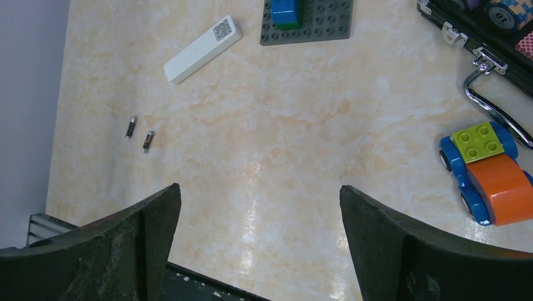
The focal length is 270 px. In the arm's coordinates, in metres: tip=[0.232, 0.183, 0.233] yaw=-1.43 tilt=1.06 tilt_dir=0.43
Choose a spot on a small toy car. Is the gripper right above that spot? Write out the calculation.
Small toy car: at (478, 153)
Going straight down, the gripper lands at: (340, 186)
Error right in the image ~ 0.138 m
Error up in the image ~ 0.033 m
Image right, in the arm's axes = (cos(yaw), sin(yaw)) = (cos(-1.43), sin(-1.43)) = (0.140, -0.990)
Image up, in the arm's axes = (-sin(yaw), cos(yaw)) = (0.990, 0.140)
Move = error right * image right + error up * image up = 0.138 * (0.140, -0.990) + 0.033 * (0.990, 0.140) = (0.052, -0.132) m
New position = tip + move = (0.232, 0.183) + (0.052, -0.132) = (0.284, 0.051) m
Distance to move = sqrt(0.052**2 + (-0.132)**2) = 0.142 m
Lined up (within 0.02 m)? 0.142 >= 0.02, so no
